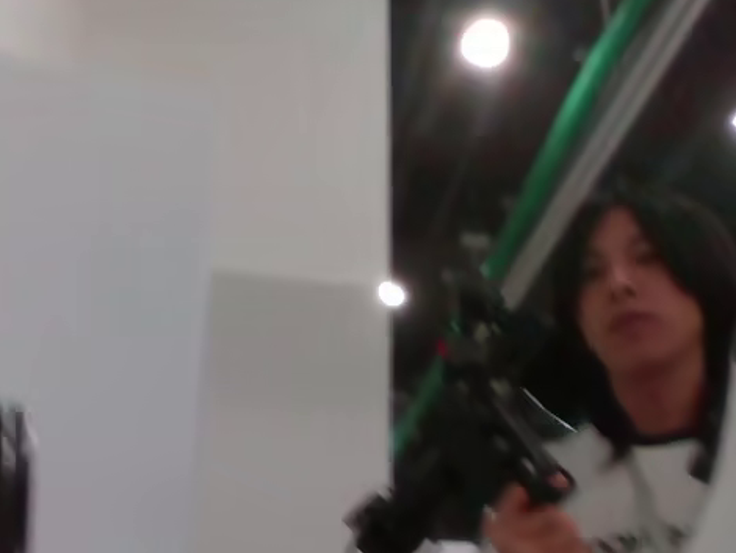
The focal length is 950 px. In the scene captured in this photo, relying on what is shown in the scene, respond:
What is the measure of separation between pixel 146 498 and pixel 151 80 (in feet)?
5.29

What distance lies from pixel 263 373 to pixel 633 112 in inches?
88.52

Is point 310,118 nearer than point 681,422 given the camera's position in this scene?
No

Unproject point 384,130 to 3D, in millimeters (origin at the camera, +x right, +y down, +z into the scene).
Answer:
(40, -353, 2325)

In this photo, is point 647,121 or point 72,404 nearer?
point 72,404

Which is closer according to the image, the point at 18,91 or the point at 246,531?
the point at 18,91

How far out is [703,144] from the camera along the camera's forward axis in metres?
4.13

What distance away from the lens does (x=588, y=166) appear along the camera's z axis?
12.818 ft

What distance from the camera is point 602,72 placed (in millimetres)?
3644

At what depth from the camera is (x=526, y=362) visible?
125.4 cm

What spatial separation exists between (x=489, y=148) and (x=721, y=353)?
3731mm

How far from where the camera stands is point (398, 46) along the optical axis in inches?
170.61

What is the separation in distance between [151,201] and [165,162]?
0.164ft

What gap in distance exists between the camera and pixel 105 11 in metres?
2.29

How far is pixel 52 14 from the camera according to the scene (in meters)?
2.05

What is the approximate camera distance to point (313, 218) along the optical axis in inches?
83.66

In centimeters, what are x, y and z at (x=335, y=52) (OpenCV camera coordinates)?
(-8.0, -56.1, 242.5)

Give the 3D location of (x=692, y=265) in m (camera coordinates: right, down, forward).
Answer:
(0.368, -0.012, 1.082)

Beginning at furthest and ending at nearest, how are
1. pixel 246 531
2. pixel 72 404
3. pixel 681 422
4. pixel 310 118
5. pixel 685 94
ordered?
pixel 685 94 → pixel 310 118 → pixel 246 531 → pixel 681 422 → pixel 72 404

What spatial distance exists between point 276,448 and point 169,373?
1.00m

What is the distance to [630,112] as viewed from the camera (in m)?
3.61

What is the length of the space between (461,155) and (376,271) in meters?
2.85

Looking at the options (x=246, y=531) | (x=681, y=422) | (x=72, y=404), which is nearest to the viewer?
(x=72, y=404)
